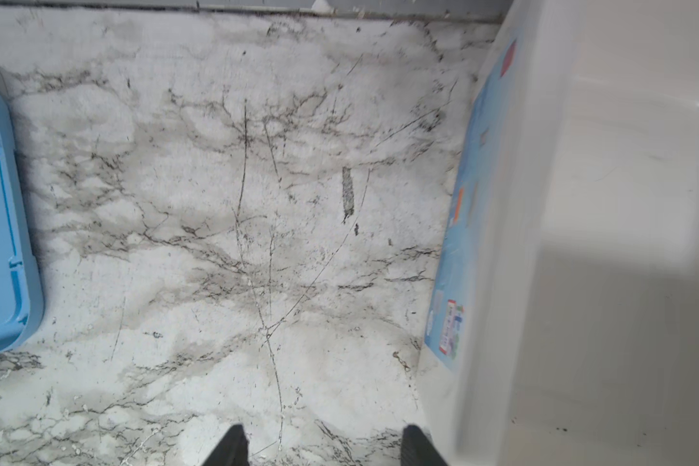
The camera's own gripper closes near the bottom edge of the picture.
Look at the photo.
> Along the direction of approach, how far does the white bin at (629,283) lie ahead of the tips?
16.1 cm
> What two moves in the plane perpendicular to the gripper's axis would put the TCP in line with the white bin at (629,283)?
Right by 24.8 cm, then down by 4.7 cm
